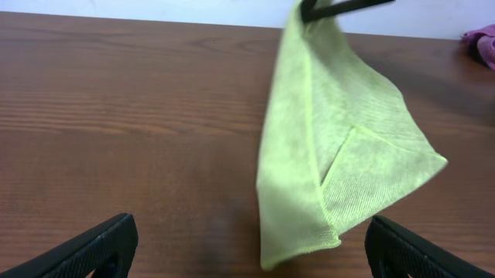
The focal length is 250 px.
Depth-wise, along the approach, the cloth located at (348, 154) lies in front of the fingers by 19.1 cm.
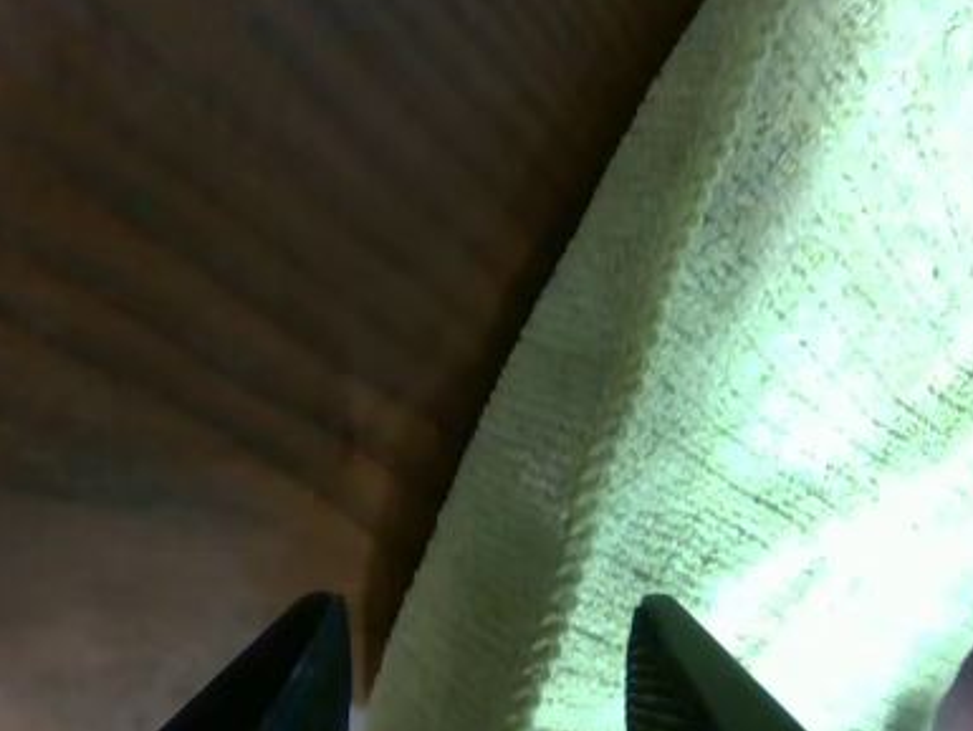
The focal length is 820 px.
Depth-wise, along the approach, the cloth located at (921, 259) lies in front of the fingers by 7.9 cm.
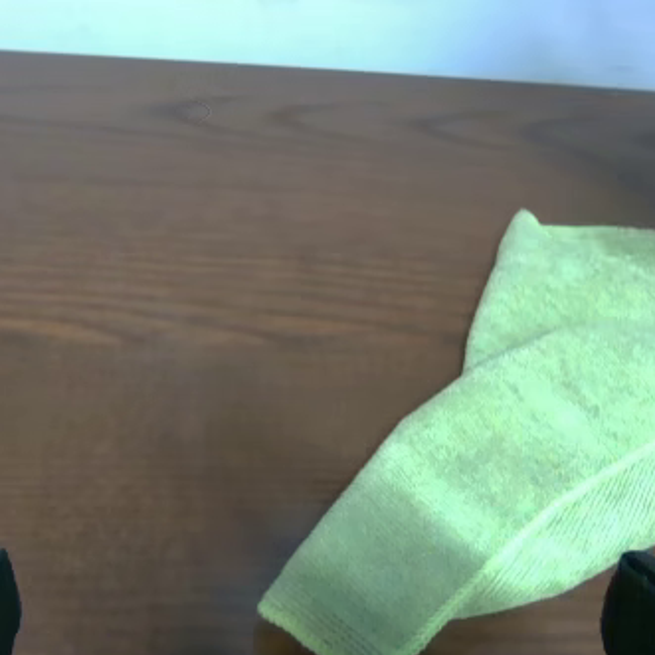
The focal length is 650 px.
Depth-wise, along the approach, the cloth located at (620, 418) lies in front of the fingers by 19.5 cm.
